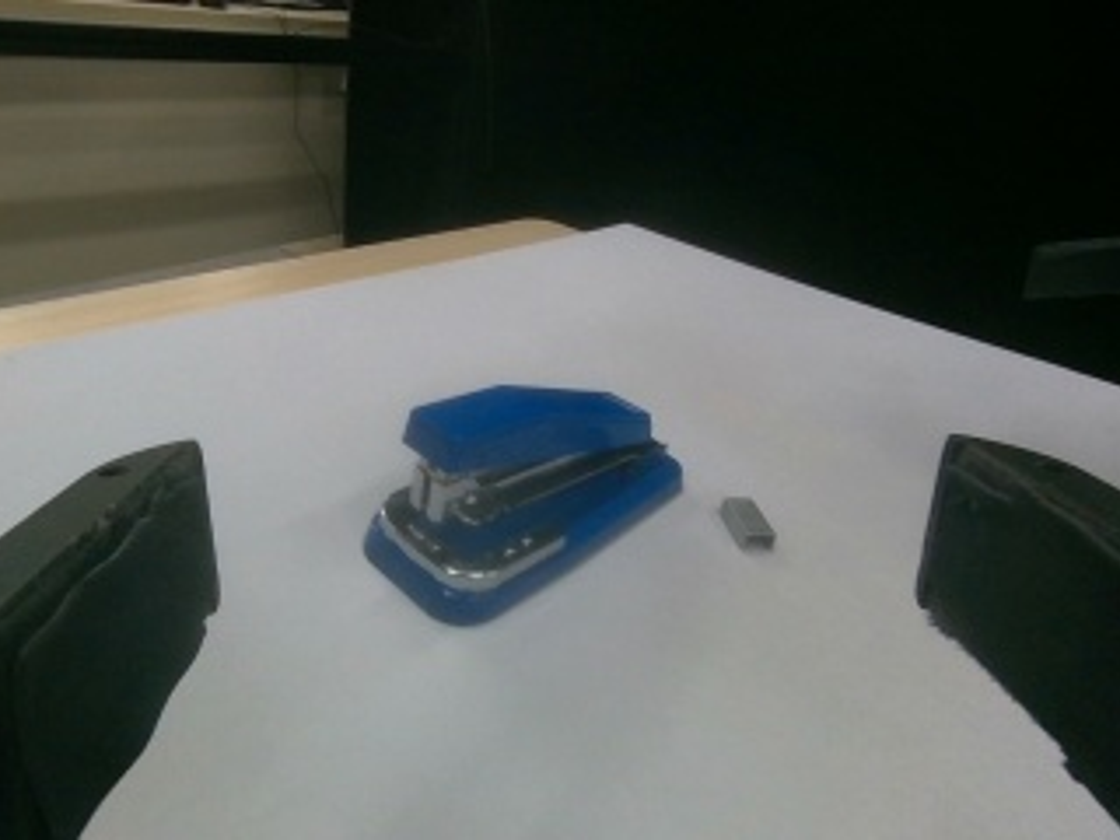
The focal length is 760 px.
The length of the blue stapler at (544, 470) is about 11.1cm.
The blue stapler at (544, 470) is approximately 7.0cm in width.
